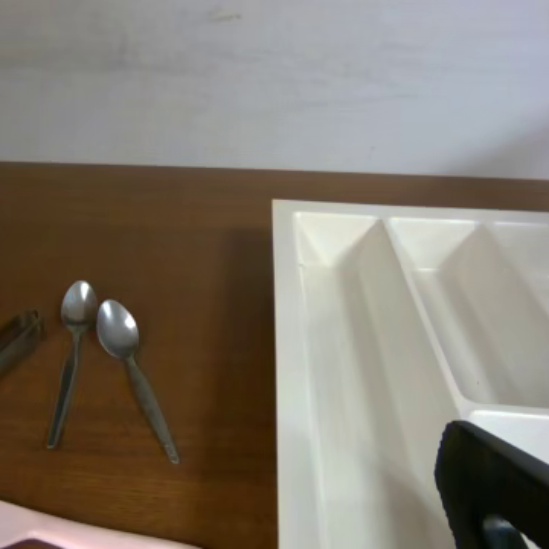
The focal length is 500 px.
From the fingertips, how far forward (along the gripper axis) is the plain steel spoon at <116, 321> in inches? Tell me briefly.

Close to 8.9in.

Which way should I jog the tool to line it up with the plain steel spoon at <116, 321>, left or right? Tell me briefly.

Left.

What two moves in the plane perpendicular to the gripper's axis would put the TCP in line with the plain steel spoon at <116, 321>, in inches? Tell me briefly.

The gripper should go 2.5in to the left and 4.3in down.

